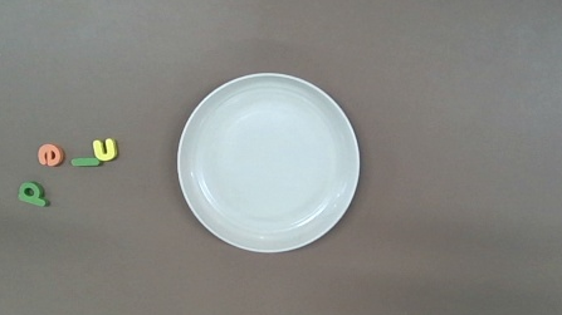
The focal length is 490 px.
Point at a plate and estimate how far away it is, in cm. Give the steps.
Position in the image: (269, 153)
Opposite edges: (177, 162), (358, 162)
Apparent span = 358 − 177 = 181 px
Real span ≈ 19.9 cm
Depth = focal length × real span ÷ apparent span = 490 × 19.9 ÷ 181 = 53.9 cm
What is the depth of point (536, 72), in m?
0.534
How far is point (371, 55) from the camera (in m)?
0.535
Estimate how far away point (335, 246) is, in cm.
57.4
